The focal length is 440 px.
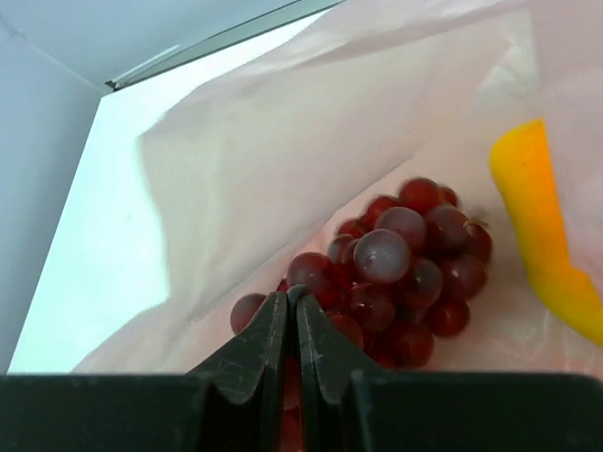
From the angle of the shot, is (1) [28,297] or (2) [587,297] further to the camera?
(1) [28,297]

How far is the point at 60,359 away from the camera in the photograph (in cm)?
46.9

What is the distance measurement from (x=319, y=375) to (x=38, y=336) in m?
0.562

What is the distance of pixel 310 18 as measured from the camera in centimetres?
39.3

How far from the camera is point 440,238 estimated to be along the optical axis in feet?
0.579

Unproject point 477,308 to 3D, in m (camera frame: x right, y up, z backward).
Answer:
(0.088, -0.041, -0.220)

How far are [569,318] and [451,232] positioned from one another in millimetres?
66

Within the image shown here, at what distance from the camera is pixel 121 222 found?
0.483 metres

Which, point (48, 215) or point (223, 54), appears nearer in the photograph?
point (223, 54)

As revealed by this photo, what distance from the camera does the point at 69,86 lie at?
667mm

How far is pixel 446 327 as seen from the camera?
0.606 ft

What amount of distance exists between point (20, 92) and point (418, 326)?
663 millimetres

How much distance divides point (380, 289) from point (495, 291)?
3.13 inches

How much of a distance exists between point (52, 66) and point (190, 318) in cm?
52.5

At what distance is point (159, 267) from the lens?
0.404 metres

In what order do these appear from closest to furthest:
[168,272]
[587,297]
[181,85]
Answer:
1. [587,297]
2. [168,272]
3. [181,85]

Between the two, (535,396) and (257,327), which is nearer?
(535,396)

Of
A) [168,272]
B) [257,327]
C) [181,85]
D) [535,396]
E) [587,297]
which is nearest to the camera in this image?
[535,396]

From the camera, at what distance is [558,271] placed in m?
0.184

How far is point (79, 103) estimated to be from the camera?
0.677 metres

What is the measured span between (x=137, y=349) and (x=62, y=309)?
0.662 ft

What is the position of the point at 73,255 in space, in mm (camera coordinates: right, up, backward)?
(-281, -36, -532)

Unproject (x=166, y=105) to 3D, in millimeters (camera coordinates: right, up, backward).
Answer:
(-156, 138, -507)
